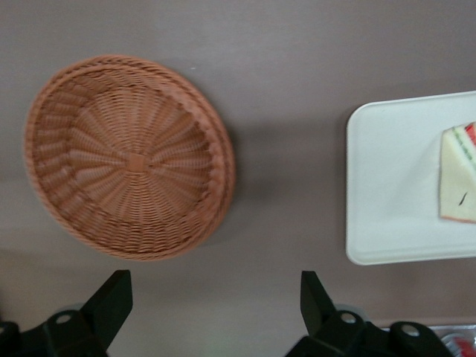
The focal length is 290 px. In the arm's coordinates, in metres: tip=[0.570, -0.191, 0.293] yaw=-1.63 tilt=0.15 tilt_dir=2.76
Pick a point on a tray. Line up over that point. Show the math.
Tray: pixel (387, 187)
Spot straight below the gripper: (239, 158)
Error right in the picture ≈ 0.227 m
Error up in the picture ≈ -0.046 m
Picture right, in the arm's axes = (cos(yaw), sin(yaw)) = (cos(-1.63), sin(-1.63)) = (-0.059, -0.998)
Picture up, in the arm's axes = (-sin(yaw), cos(yaw)) = (0.998, -0.059)
Move = error right × picture right + error up × picture up = 0.227 × (-0.059, -0.998) + (-0.046) × (0.998, -0.059) = (-0.059, -0.224) m
New position = tip + move = (0.570, -0.191) + (-0.059, -0.224) = (0.511, -0.415) m
Length of the move = √((-0.059)² + (-0.224)²) = 0.232 m
Lined up before the move (within 0.02 m)? 0.232 ≥ 0.02, so no
